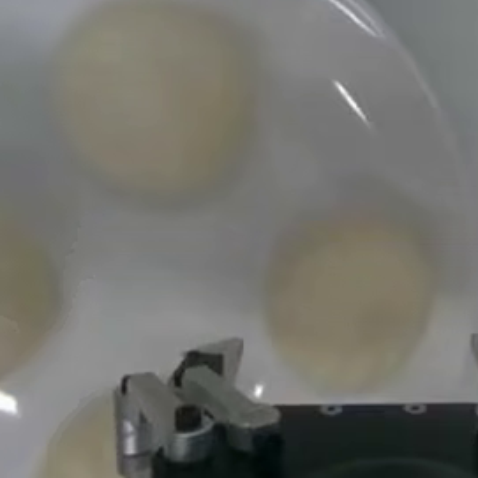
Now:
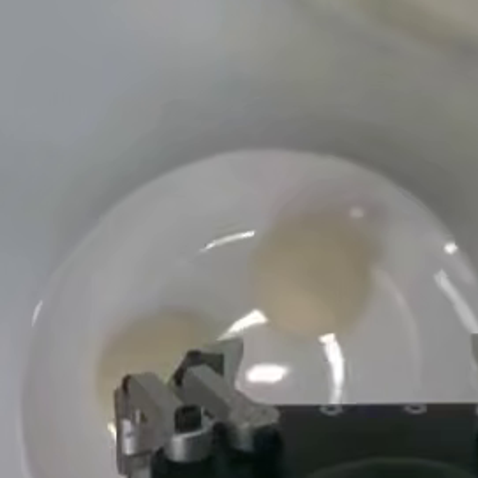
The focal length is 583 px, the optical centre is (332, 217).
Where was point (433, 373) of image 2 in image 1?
[380, 204]
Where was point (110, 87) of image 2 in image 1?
out of view
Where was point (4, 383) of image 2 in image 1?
out of view
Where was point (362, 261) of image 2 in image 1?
[235, 57]
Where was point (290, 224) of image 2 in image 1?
[106, 15]
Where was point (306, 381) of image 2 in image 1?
[196, 254]
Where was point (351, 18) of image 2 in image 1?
out of view
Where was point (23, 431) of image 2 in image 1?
out of view
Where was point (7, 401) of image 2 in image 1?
out of view
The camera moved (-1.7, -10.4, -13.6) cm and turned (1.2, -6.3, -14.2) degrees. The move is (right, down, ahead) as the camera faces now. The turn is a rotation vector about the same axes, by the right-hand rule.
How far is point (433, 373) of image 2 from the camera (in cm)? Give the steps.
Same point in image 1: (380, 204)
Lens distortion: small
Corrected for the turn = (380, 204) rotated by (-1.2, 6.3, 14.2) degrees = (445, 236)
Shift in y = 236 - 373 = -137 px
Pixels from centre = 236 - 217 = 19 px
Depth = (focal length · move down - pixels from centre · move ahead) / shift = (583 · (-10.4) - 19 · (-13.6)) / (-137) = (-6063.2 - (-258.4)) / (-137) = -5804.8 / (-137) = 42.4 cm
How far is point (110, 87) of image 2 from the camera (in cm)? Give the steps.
Same point in image 1: out of view, so can't triangulate
Estimated depth ≈ 37.2 cm
